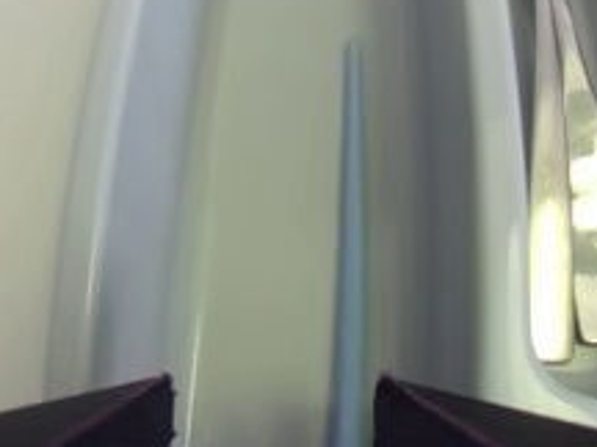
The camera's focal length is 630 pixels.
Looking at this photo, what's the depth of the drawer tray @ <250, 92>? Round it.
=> Approximately 7 in.
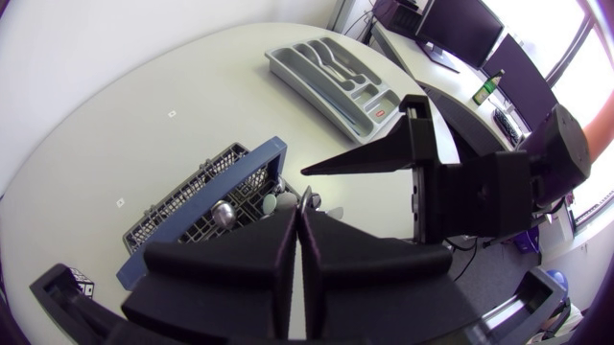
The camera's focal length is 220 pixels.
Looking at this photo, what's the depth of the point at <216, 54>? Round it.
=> Approximately 23 in.
